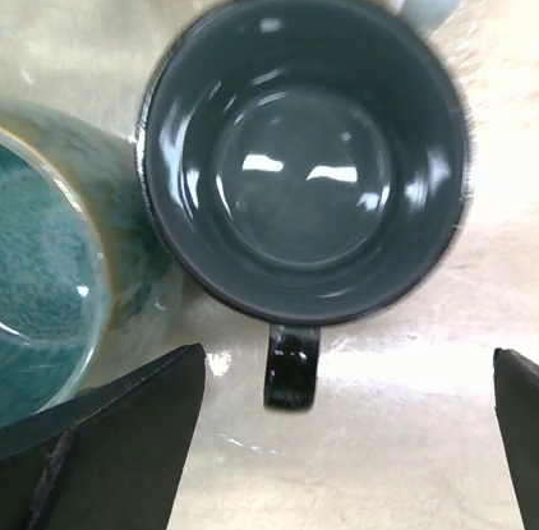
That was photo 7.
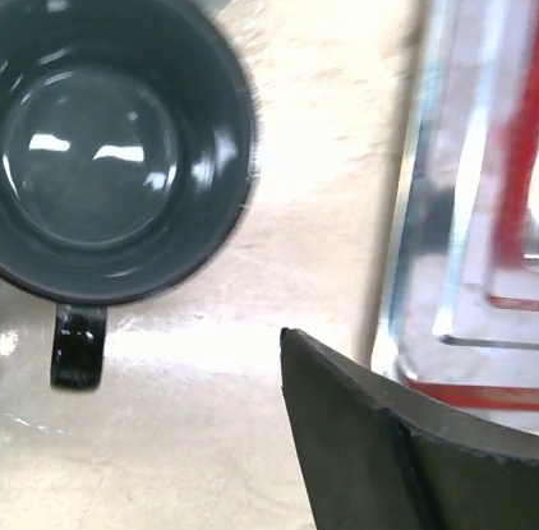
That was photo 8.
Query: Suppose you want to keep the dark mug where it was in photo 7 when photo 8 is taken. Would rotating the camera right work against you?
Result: Yes
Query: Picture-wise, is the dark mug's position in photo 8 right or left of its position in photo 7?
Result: Left
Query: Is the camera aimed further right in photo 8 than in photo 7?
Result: Yes
